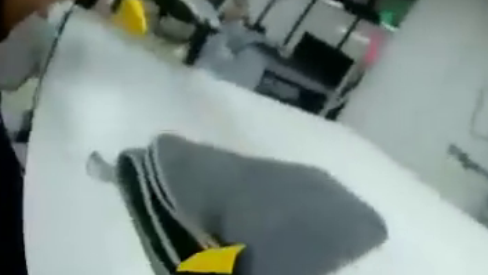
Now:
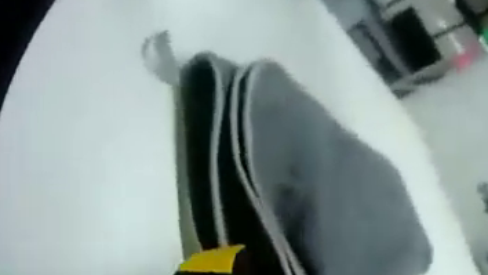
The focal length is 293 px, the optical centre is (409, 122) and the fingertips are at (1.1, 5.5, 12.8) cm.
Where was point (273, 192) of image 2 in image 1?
[200, 218]
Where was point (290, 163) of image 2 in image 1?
[202, 194]
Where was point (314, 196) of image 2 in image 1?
[228, 208]
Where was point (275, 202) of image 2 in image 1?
[203, 224]
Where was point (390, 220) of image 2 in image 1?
[325, 208]
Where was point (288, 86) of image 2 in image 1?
[184, 144]
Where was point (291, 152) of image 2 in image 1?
[205, 187]
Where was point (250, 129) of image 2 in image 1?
[164, 182]
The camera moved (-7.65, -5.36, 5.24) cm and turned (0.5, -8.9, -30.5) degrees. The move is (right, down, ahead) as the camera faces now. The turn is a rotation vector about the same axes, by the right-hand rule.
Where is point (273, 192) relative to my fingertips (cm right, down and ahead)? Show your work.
In image 1: (200, 218)
Lens distortion: too large to triangulate
Depth by eye ~ 14.6 cm
Right of the camera ~ -7.5 cm
Down from the camera ~ 3.9 cm
Offset = (right, down, depth) - fingertips = (-7.5, 3.9, 14.6) - (1.1, 5.5, 12.8) = (-8.6, -1.6, 1.8) cm
Would closing now pinch that exact spot? no
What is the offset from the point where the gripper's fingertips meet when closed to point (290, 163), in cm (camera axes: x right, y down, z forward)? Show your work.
In image 1: (202, 194)
Lens distortion: too large to triangulate
Depth by eye ~ 17.4 cm
Right of the camera ~ -7.6 cm
Down from the camera ~ 2.6 cm
Offset = (right, down, depth) - fingertips = (-7.6, 2.6, 17.4) - (1.1, 5.5, 12.8) = (-8.7, -2.9, 4.6) cm
Would closing now pinch that exact spot? no
